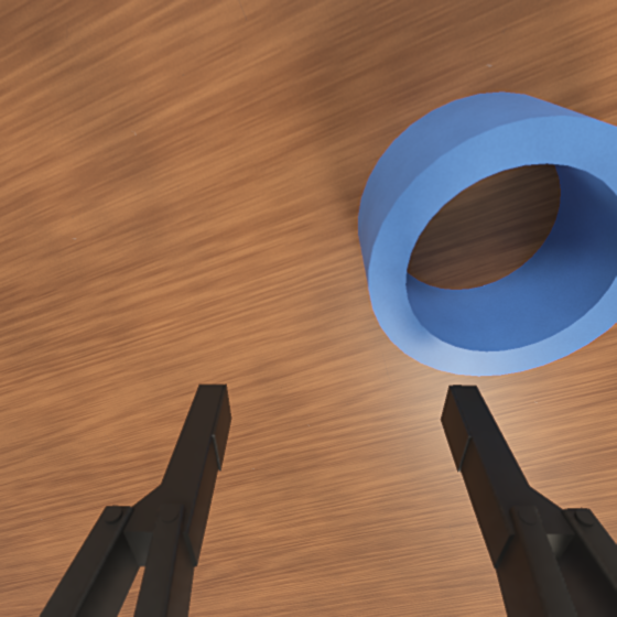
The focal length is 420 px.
What's the 3D distance point [112, 8] to point [306, 509], in millimeters?
326 mm
Distance, point [381, 4] to point [516, 233], in millimeters?
111 mm
Tell me which of point [112, 8] and point [31, 234] sits nearer to the lens.
Point [112, 8]
What's the depth of point [306, 509] in this frame, in millimeters?
328 mm
What's the depth of point [413, 140] in this frame, in millimeters?
155 mm
